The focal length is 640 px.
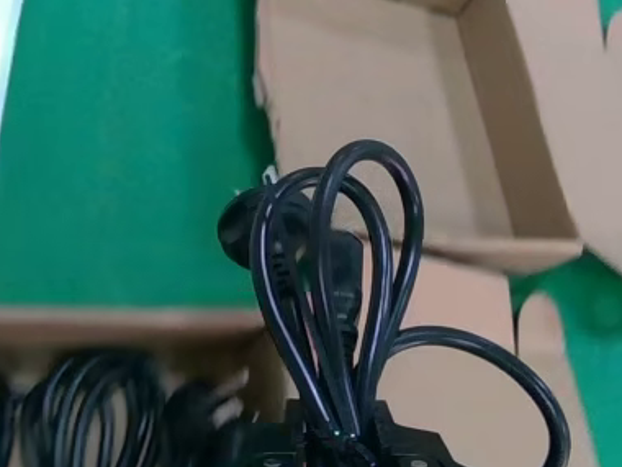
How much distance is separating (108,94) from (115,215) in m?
0.08

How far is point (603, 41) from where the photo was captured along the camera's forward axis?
61.0 centimetres

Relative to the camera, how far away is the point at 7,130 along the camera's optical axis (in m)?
0.34

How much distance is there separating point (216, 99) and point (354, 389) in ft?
0.97

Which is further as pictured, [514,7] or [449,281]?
[514,7]

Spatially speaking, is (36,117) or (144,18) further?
(144,18)

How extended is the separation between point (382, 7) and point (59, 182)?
0.30 meters

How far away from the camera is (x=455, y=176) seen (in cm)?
46.7

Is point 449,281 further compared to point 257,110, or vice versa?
point 257,110

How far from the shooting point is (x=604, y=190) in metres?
0.48

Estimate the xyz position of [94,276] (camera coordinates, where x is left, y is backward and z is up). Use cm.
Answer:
(11.3, -33.4, -2.2)

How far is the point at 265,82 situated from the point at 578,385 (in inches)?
11.16

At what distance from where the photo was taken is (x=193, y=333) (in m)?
0.30

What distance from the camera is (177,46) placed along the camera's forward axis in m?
0.41

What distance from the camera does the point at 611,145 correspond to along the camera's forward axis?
528 mm

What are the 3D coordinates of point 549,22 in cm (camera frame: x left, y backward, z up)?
(-20.2, -53.7, 17.9)

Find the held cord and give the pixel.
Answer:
[333, 269]

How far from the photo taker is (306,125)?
43.0cm
